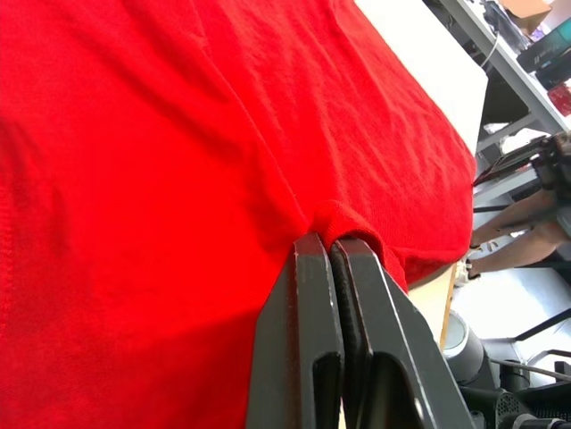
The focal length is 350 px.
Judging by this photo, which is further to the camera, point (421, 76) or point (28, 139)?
point (421, 76)

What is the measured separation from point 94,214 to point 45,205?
0.016 meters

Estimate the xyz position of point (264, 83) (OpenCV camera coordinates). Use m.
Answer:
(-0.013, -0.082, 0.222)

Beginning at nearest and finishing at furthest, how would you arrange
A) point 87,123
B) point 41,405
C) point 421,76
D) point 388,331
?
1. point 388,331
2. point 41,405
3. point 87,123
4. point 421,76

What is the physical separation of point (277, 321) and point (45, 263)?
0.297ft

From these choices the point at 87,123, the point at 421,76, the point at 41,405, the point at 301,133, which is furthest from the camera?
the point at 421,76

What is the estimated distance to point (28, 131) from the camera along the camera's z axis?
129 mm

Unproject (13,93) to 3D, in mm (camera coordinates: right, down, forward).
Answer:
(-106, -47, 135)

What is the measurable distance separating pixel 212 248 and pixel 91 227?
0.149 feet

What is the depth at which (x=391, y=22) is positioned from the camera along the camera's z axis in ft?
1.618

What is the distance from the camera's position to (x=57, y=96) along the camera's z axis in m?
0.142

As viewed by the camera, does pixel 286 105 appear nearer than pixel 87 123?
No

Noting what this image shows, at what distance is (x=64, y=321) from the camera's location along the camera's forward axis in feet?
0.350

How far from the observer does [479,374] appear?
39.2 centimetres

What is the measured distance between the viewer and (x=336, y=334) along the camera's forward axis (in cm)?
5.9

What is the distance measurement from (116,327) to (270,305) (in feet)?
0.227

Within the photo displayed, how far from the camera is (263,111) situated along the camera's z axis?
0.206 metres

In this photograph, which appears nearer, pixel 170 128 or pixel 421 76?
pixel 170 128

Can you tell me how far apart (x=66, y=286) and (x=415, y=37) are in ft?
1.870

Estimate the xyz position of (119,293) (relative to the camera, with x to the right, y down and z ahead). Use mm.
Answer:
(-56, 27, 118)

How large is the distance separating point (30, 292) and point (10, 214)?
0.092 feet

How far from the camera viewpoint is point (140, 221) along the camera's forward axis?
0.135 meters

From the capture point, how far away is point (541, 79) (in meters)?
1.103
